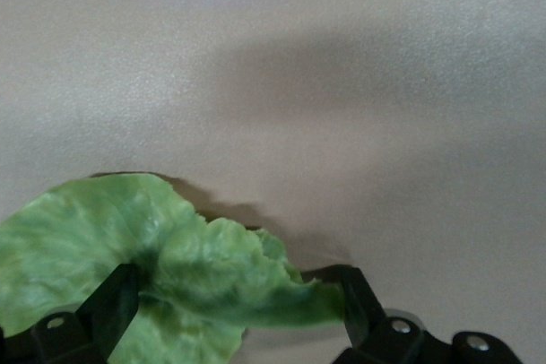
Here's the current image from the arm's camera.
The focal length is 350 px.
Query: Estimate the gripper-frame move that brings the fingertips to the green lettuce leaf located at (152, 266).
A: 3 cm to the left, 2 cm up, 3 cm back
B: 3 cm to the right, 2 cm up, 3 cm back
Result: A: 3 cm to the left, 2 cm up, 3 cm back
